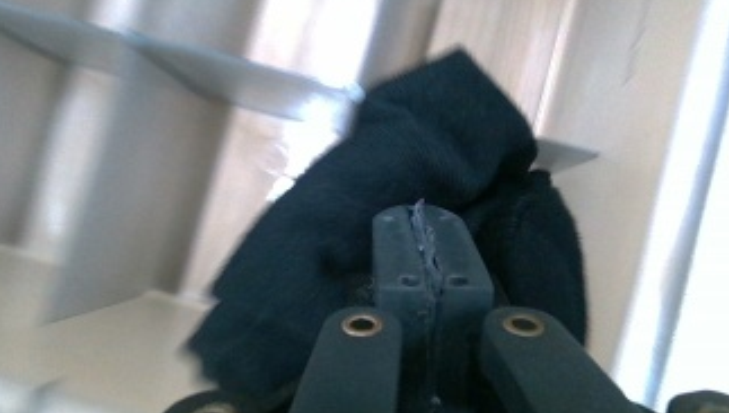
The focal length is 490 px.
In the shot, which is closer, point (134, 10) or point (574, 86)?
point (574, 86)

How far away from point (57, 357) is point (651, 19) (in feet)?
0.494

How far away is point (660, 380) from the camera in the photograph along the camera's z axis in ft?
0.271

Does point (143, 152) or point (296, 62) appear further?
point (296, 62)

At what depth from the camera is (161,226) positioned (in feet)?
0.534

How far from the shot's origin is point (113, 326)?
5.16 inches

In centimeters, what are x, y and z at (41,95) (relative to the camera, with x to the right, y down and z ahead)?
(-11.5, -3.9, 17.5)

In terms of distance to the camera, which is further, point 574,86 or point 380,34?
point 380,34

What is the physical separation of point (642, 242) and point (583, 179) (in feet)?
0.125

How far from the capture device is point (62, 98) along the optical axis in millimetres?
177

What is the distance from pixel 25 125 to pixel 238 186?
0.254ft

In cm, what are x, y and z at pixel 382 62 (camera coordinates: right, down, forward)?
(0.6, -5.1, 17.4)

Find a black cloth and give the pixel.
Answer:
[405,150]

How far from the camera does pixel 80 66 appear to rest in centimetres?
17.6

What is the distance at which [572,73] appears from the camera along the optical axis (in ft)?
0.525

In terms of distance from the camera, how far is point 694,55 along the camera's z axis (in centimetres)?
8.8

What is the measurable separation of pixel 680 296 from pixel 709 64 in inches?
1.63

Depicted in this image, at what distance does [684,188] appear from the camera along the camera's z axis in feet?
0.278
